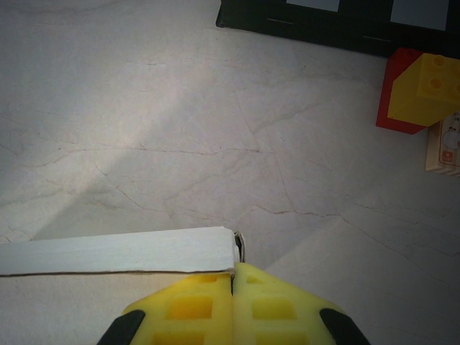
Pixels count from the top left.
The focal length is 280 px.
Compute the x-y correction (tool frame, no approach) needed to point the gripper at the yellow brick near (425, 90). About 5.0 inches right and 1.6 inches up.
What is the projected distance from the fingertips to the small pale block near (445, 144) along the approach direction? About 5.5 inches.
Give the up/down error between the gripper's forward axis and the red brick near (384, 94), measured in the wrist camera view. Moving 1.1 inches up aligns it.
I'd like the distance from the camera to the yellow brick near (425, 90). Its depth is about 7.1 inches.
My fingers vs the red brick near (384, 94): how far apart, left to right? Best guess: 5.1 inches right.
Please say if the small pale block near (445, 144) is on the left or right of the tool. My answer: right.
